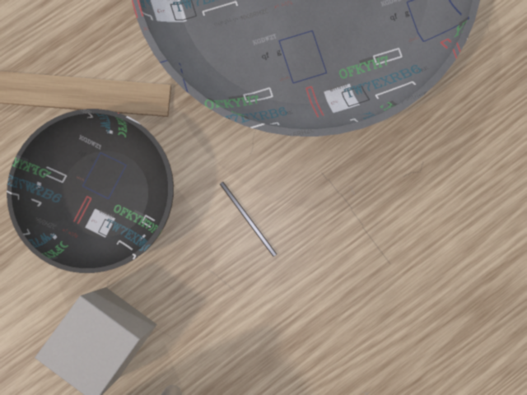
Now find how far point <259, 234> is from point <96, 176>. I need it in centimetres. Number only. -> 10.6
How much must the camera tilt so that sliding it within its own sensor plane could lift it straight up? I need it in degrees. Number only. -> 85
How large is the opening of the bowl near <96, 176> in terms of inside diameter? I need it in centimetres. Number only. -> 8.7
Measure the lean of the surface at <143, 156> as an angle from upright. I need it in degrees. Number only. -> 54
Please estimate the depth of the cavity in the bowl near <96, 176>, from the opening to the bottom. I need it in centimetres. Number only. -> 2.4
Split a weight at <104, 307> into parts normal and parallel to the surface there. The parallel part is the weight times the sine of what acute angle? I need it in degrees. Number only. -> 90
